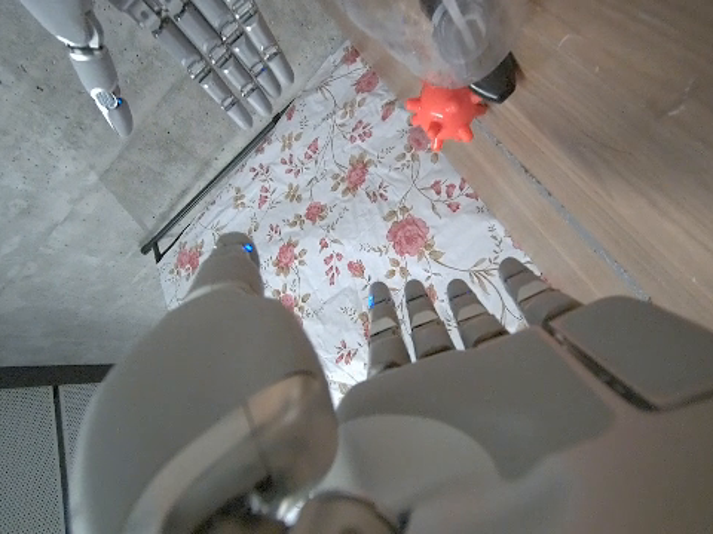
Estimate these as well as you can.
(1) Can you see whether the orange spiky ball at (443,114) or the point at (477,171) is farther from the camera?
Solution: The point at (477,171)
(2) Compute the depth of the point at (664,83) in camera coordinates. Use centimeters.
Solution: About 12.1cm
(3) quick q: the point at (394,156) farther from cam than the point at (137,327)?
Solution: No
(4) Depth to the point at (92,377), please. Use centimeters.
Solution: About 142.3cm
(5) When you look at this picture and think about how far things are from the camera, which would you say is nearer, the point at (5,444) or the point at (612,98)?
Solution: The point at (612,98)
